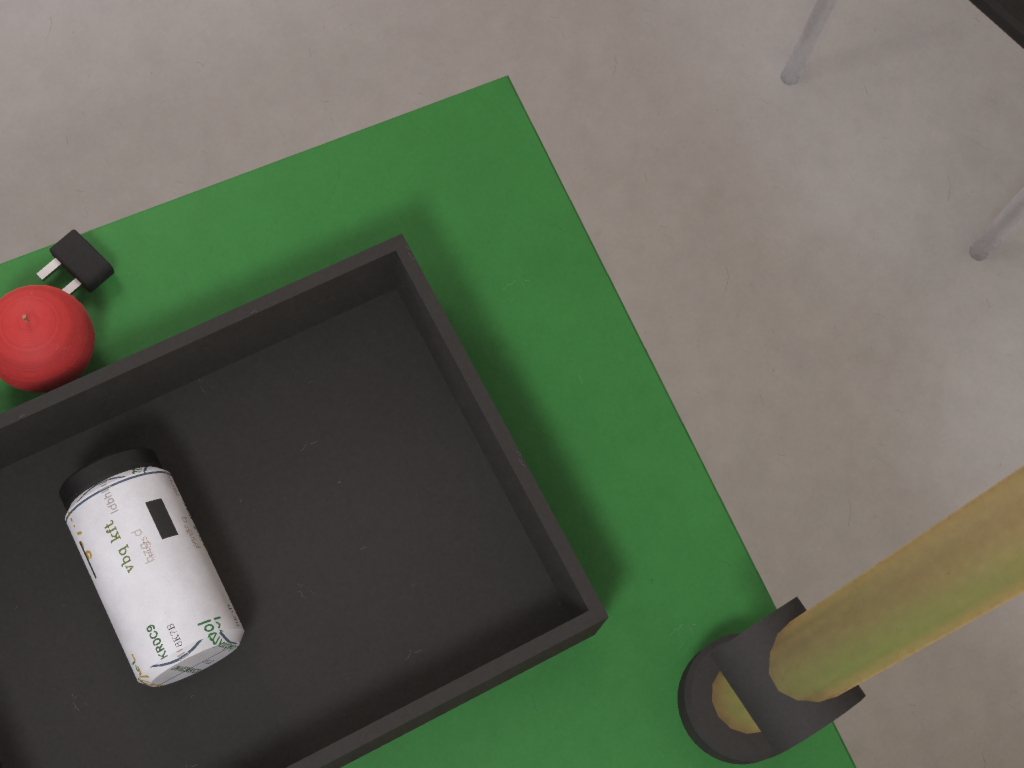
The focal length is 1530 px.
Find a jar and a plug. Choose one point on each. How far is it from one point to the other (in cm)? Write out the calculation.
Jar: at (149, 566), depth ≈ 97.6 cm
Plug: at (78, 263), depth ≈ 110.0 cm
Difference in the image plane ≈ 21.9 cm
Depth difference = 110.0 − 97.6 = 12.4 cm
Distance = √(difference in the image plane² + depth difference²) = √(21.9² + 12.4²) = 25.2 cm
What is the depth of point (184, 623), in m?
0.967
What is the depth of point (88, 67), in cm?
220.8
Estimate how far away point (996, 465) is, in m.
2.115
